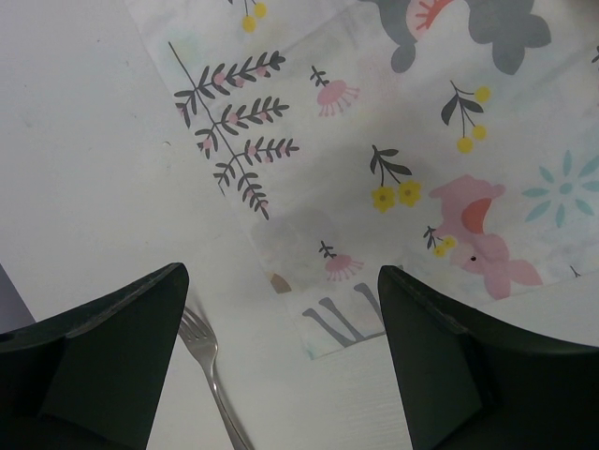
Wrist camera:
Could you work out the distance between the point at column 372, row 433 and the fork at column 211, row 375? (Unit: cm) 12.4 cm.
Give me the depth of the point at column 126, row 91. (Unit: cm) 23.1 cm.
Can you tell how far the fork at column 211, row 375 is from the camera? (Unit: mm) 276 mm.
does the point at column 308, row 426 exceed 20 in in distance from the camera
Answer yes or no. No.
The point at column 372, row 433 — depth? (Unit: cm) 25.6 cm.
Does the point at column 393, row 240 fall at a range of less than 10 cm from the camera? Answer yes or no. No.
